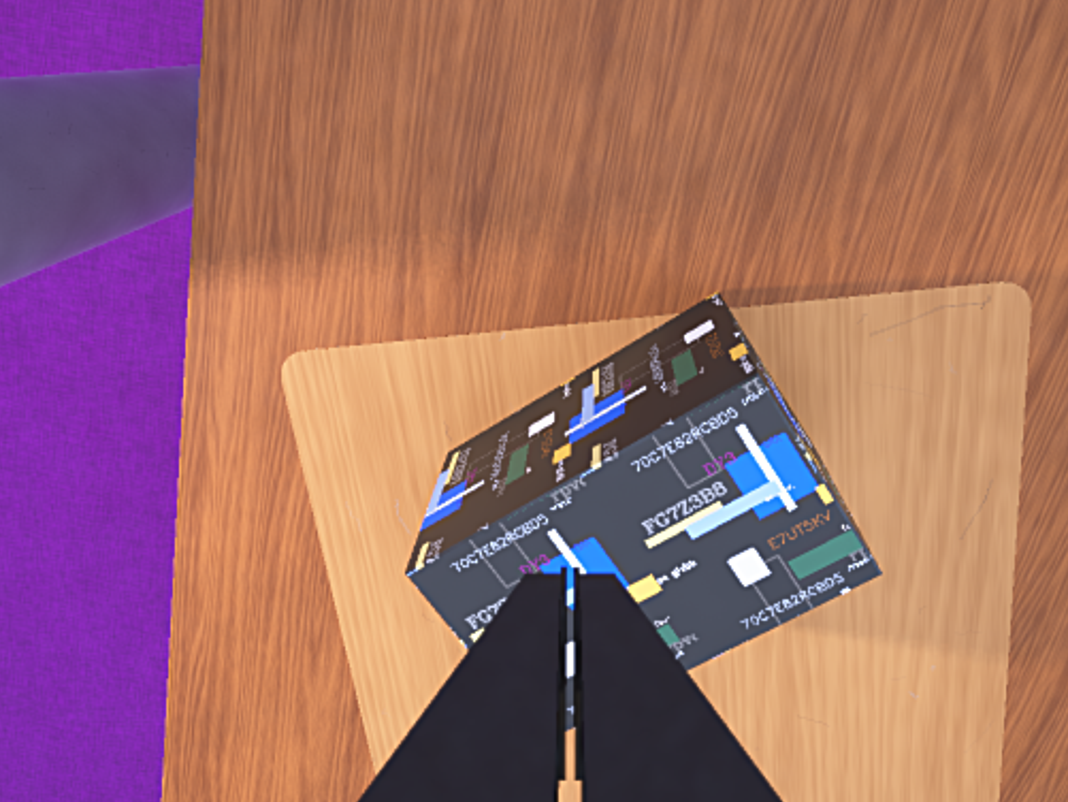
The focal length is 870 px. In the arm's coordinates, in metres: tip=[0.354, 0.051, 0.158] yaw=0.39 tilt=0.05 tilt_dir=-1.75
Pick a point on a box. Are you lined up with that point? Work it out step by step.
Box: at (649, 498)
Going straight down, the gripper lands at: (586, 247)
Offset right in the image ≈ 0.019 m
Offset up in the image ≈ -0.052 m
Image right, in the arm's axes = (cos(yaw), sin(yaw)) = (cos(0.39), sin(0.39)) = (0.925, 0.380)
Image up, in the arm's axes = (-sin(yaw), cos(yaw)) = (-0.380, 0.925)
Move = offset right × image right + offset up × image up = 0.019 × (0.925, 0.380) + (-0.052) × (-0.380, 0.925) = (0.037, -0.041) m
Goal = tip + move = (0.354, 0.051) + (0.037, -0.041) = (0.391, 0.010) m
Length of the move = √(0.037² + (-0.041)²) = 0.055 m
Lined up (within 0.02 m)? 0.055 ≥ 0.02, so no
